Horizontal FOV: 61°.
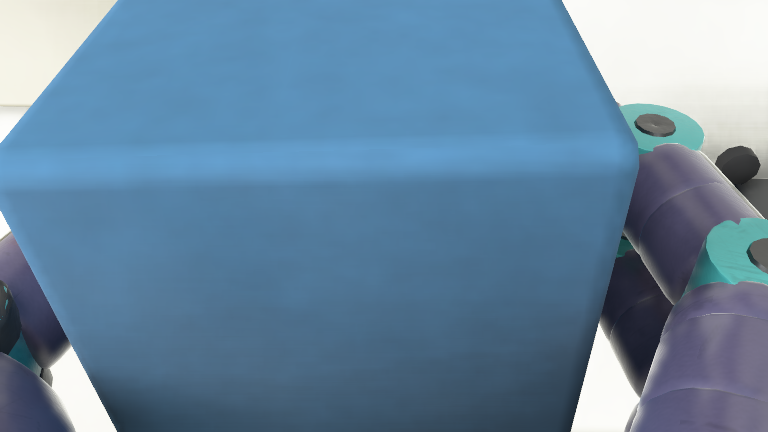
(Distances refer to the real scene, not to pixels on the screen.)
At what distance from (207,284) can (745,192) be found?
0.868 feet

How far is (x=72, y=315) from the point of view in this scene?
6.8 centimetres

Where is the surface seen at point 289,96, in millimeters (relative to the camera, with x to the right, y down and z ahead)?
(-9, -12, 64)

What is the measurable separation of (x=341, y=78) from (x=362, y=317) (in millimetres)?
25

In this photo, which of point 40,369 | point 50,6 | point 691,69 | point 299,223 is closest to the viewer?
point 299,223

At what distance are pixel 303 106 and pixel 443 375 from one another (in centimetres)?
3.4

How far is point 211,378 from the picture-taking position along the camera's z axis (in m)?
0.07

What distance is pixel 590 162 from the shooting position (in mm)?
56

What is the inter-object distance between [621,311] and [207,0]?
0.07 metres

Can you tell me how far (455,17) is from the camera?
0.08 metres

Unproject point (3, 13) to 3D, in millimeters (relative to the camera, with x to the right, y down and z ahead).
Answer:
(-148, -79, 256)

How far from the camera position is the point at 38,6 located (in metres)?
0.25

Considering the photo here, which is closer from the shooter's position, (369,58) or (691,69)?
(369,58)

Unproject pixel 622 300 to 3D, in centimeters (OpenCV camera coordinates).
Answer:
(3.5, 1.2, 9.7)

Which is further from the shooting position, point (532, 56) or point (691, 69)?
point (691, 69)

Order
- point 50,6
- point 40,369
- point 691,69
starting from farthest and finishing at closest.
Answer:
point 691,69, point 50,6, point 40,369

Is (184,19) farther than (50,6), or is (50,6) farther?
(50,6)

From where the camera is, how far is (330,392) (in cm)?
7.7

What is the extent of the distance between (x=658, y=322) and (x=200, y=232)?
64 millimetres

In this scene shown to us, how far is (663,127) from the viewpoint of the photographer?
9.3 centimetres

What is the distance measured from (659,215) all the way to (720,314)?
0.77 inches

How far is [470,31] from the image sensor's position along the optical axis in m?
0.07

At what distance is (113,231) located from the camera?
6.1 centimetres
